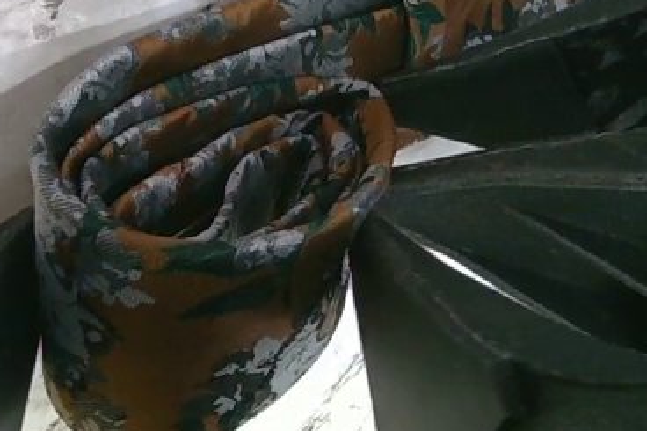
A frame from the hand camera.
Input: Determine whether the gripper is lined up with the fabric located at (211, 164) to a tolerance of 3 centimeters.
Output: Yep.
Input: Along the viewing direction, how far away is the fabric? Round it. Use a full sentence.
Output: From where the picture was taken, the fabric is about 14 centimeters away.
